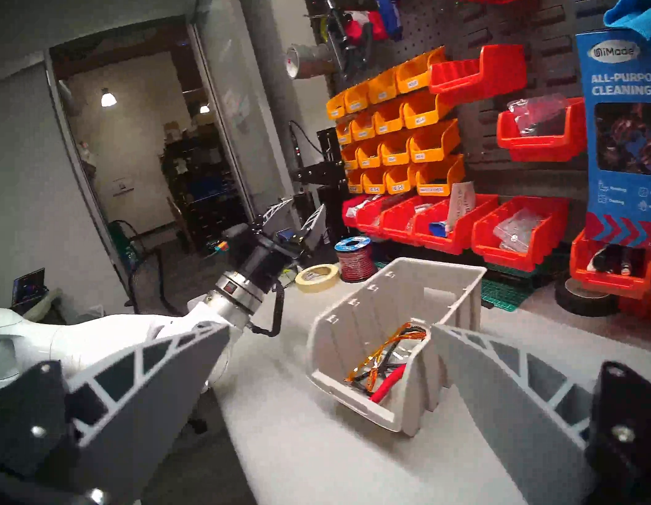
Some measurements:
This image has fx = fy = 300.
nearer to lens (the surface at x=400, y=179 / the surface at x=46, y=164) ... The surface at x=400, y=179
the surface at x=319, y=191 depth (from camera) ... 38.7 in
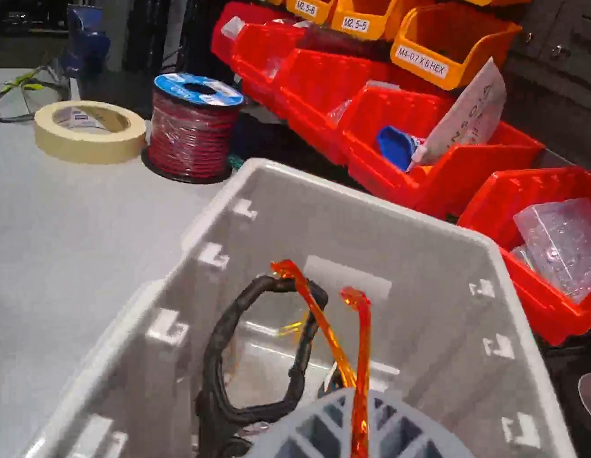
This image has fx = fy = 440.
nearer to lens (the surface at x=580, y=202 / the surface at x=342, y=231) ... The surface at x=342, y=231
the surface at x=80, y=252 depth (from camera) ... 13.3 in
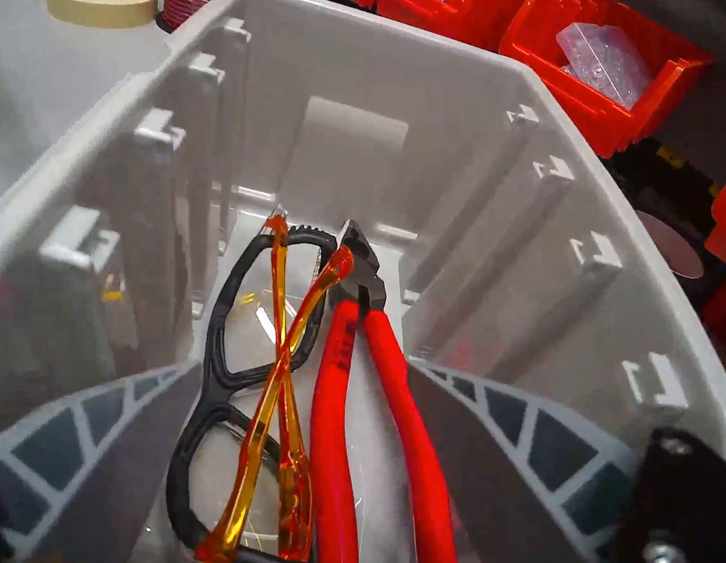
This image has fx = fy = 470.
nearer to lens (the surface at x=65, y=128 / the surface at x=367, y=515) ... The surface at x=367, y=515
the surface at x=315, y=86 depth (from camera) ... 8.9 in
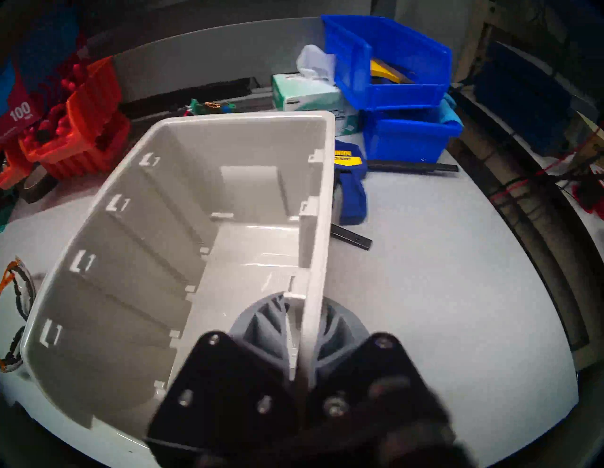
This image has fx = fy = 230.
nearer to lens (the surface at x=335, y=361 / the surface at x=239, y=101) ... The surface at x=335, y=361
the surface at x=501, y=132 depth (from camera) ... 15.2 in
